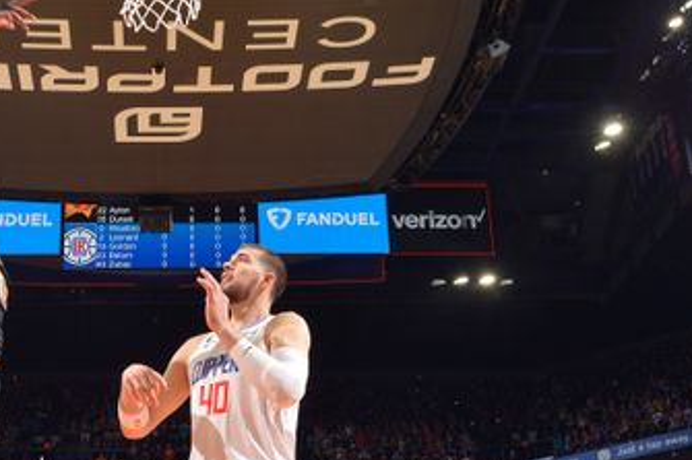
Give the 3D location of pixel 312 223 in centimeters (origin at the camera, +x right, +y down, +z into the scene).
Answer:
(-66, -11, 2322)

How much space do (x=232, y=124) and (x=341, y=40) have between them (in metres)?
1.21

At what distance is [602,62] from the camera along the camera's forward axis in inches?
1002

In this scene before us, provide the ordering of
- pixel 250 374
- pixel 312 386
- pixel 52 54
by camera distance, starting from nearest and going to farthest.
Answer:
pixel 250 374 → pixel 52 54 → pixel 312 386

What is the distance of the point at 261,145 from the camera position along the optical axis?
31.8 feet

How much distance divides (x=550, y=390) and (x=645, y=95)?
1348cm

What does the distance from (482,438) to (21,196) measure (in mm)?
26431

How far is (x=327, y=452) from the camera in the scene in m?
32.9

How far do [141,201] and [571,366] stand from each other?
90.2ft

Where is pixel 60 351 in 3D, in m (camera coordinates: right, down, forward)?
(-8.02, 3.42, 32.88)

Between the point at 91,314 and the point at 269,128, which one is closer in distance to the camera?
the point at 269,128

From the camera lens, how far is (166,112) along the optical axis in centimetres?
928

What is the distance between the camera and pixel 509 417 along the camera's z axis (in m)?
35.1

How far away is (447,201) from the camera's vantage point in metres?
24.9

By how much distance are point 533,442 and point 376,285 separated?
7.12 metres

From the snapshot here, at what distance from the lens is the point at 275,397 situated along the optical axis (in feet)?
14.6

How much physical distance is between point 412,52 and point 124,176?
8.30 feet

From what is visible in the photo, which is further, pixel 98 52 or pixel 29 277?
pixel 29 277

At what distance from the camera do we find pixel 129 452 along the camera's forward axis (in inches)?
1249

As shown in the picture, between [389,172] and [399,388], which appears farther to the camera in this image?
[399,388]

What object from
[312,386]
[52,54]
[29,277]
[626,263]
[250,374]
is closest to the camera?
[250,374]

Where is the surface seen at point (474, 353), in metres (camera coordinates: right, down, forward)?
(3.63, 3.58, 34.84)

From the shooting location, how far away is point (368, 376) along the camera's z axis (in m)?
35.8
